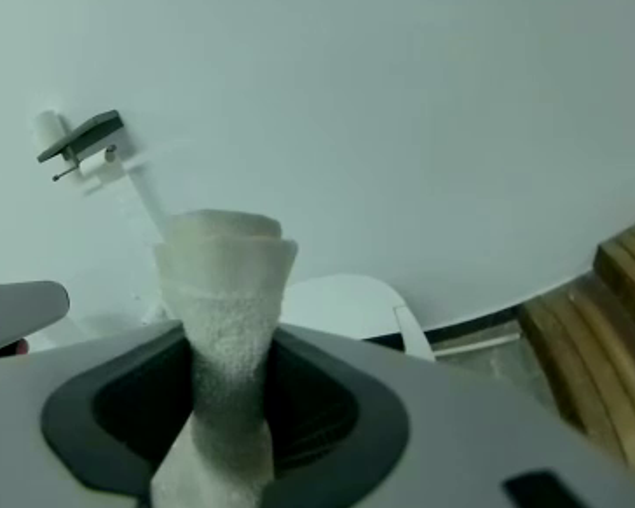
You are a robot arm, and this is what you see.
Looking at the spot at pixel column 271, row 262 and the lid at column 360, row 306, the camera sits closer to the spot at pixel column 271, row 262.
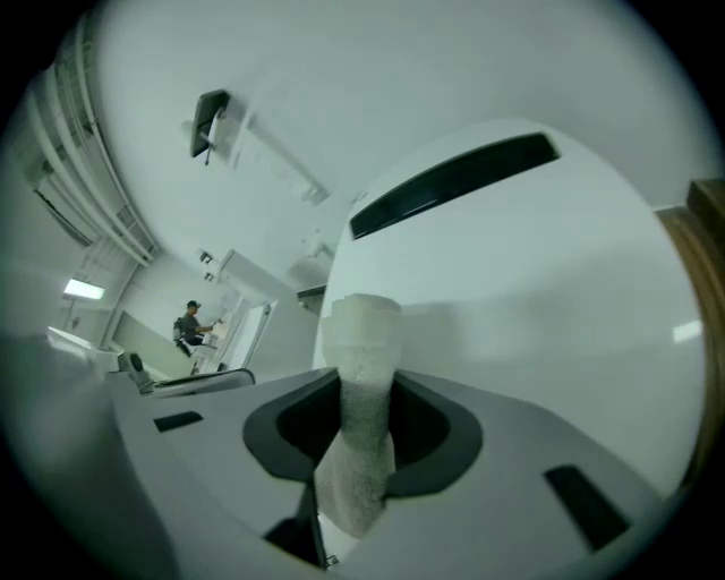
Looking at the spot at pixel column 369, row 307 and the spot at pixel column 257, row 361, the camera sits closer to the spot at pixel column 369, row 307.
